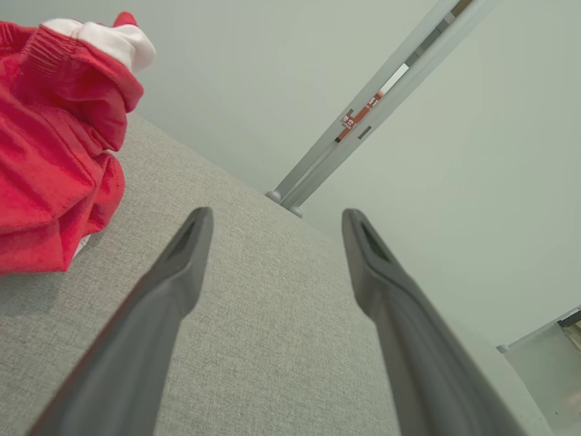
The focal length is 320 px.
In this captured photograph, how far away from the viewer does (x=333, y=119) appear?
69.8cm

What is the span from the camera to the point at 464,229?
2.848ft

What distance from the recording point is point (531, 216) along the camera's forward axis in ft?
2.793

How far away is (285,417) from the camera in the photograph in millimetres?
240

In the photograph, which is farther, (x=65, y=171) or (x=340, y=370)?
(x=340, y=370)

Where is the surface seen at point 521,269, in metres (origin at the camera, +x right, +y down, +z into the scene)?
(0.651, 0.144, 0.952)

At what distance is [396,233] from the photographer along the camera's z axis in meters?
0.872

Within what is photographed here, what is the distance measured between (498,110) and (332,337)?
64.0 centimetres

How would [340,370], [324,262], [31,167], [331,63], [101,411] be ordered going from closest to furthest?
1. [101,411]
2. [31,167]
3. [340,370]
4. [324,262]
5. [331,63]

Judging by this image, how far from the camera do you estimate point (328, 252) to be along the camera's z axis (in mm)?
470

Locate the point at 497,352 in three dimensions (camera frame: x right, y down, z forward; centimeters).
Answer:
(40.7, 26.5, 66.9)

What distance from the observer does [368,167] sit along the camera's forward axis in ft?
2.502

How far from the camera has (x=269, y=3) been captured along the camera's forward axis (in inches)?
22.41

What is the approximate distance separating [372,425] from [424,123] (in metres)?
0.605

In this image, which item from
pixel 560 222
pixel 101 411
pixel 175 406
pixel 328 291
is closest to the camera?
pixel 101 411

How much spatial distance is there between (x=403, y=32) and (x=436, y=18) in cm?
6.1

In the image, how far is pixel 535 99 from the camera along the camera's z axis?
2.244ft

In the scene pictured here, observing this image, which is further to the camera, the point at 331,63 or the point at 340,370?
the point at 331,63

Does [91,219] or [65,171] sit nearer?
[65,171]

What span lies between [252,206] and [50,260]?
0.897 feet

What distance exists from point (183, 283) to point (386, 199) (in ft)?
2.561

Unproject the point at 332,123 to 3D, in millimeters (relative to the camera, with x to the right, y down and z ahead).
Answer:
(91, -206, 703)

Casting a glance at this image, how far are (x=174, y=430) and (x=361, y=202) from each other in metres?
0.690
